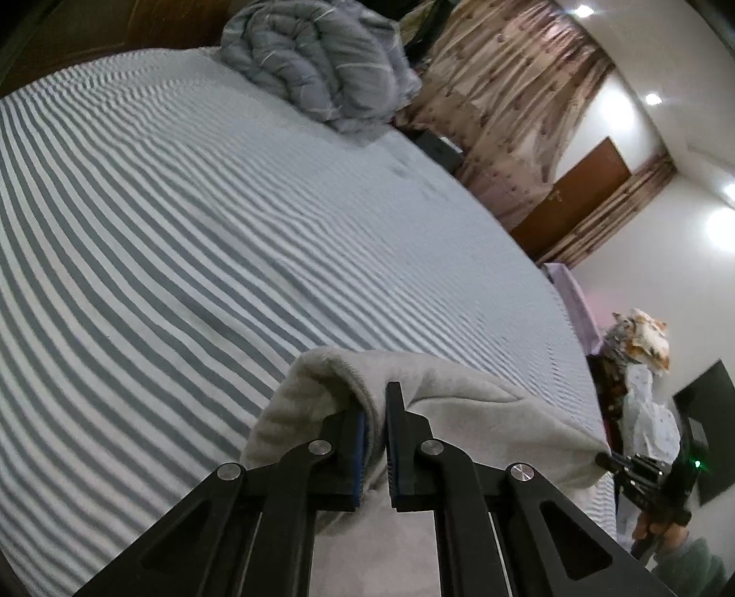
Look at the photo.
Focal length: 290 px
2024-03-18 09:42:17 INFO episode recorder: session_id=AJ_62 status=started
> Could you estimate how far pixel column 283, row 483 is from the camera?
Approximately 0.059 m.
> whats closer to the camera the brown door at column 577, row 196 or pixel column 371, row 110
Pixel column 371, row 110.
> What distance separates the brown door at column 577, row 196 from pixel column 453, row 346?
Approximately 3.453 m.
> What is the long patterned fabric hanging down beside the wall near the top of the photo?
A curtain
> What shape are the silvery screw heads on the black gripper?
Round
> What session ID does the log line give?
AJ_62
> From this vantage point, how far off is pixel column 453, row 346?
Approximately 0.364 m.
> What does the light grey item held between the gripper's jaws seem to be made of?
Soft fabric
